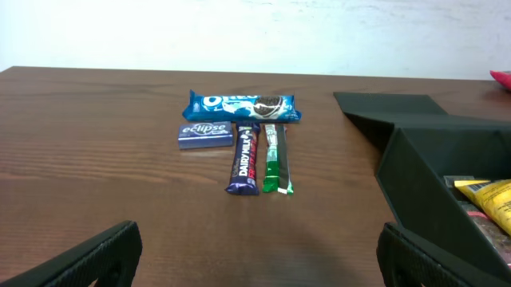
<question>Suppose the blue Oreo pack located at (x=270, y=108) leans over sideways onto the yellow packet located at (x=489, y=194). Which side of the blue Oreo pack should be propped, left or right, camera's view?</question>
<answer>Right.</answer>
<question>Suppose someone mistakenly exchanged the positions of the blue Oreo pack and the yellow packet located at (x=489, y=194). Would the yellow packet located at (x=489, y=194) end up on the right or left of the blue Oreo pack from this camera's view?</question>
<answer>Left.</answer>
<question>With scissors working down from the picture's top, which of the blue Oreo pack or the yellow packet located at (x=489, y=194) do they reach first?</question>
<answer>The blue Oreo pack.</answer>
